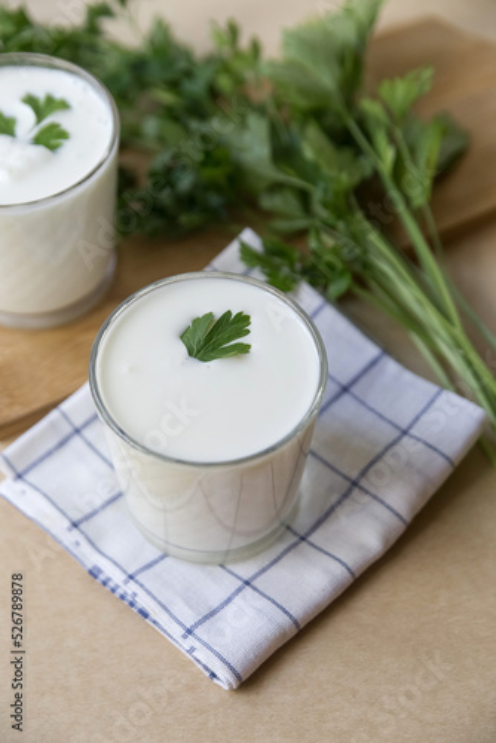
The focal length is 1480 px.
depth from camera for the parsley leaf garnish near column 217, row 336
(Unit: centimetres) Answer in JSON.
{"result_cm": 53.1}

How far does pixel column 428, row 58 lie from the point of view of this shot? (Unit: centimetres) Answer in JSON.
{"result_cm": 74.5}

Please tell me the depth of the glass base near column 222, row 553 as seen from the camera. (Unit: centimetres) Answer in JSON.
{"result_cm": 56.6}

